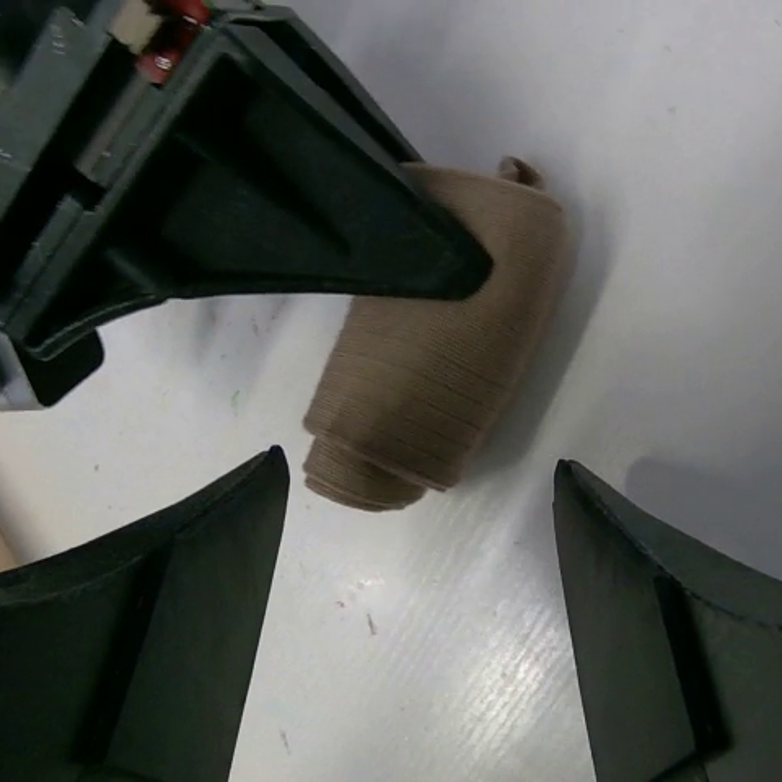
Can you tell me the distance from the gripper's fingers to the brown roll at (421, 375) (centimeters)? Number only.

2.9

